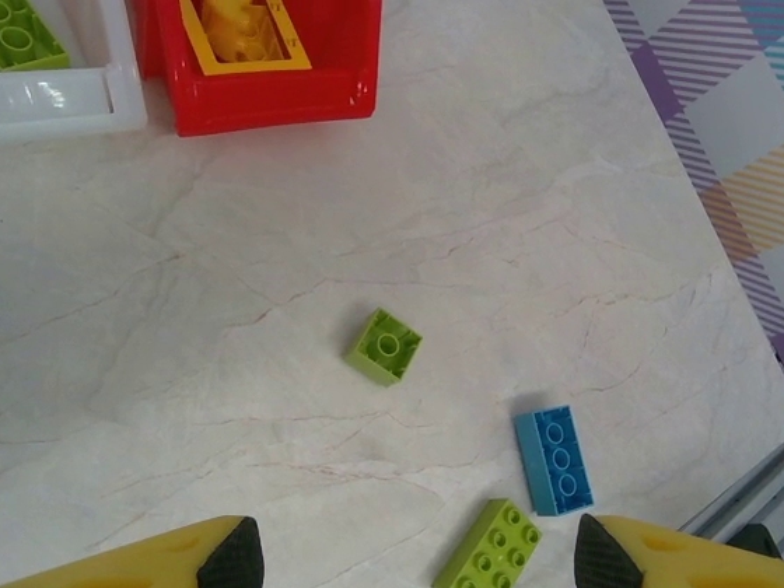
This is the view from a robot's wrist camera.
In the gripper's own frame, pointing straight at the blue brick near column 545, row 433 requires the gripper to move down.
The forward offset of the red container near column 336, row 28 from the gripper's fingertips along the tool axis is 31 centimetres.
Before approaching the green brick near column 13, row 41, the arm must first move 19 centimetres left and 9 centimetres up.
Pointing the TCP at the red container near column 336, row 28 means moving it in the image up.
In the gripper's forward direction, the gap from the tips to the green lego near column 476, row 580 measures 14 centimetres.
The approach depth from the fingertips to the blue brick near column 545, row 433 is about 21 centimetres.
